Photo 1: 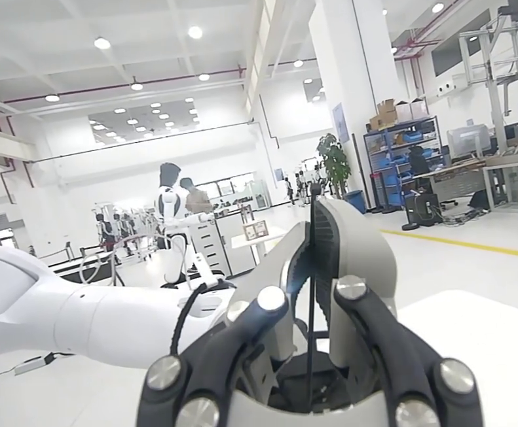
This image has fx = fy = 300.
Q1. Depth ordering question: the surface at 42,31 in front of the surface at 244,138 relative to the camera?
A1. yes

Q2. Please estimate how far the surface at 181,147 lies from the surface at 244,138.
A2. Approximately 1.46 meters.

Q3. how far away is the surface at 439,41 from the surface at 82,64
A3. Estimated: 7.47 meters.

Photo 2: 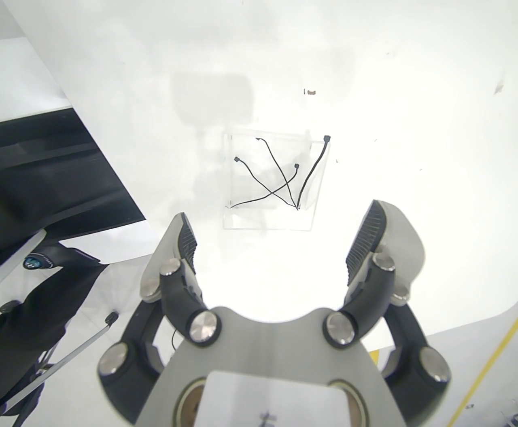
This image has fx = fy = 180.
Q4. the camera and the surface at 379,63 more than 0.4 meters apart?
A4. no

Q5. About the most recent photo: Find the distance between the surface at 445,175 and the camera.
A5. 0.23 meters or so.

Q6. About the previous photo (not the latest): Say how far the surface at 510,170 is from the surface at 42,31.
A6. Roughly 7.38 meters.

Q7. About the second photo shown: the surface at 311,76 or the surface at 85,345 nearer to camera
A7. The closer one is the surface at 311,76.

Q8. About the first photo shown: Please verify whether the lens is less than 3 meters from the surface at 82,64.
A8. no

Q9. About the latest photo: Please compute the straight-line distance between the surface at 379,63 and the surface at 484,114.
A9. They're about 0.15 meters apart.

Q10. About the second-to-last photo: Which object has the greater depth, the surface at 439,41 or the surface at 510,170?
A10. The surface at 439,41 is deeper.

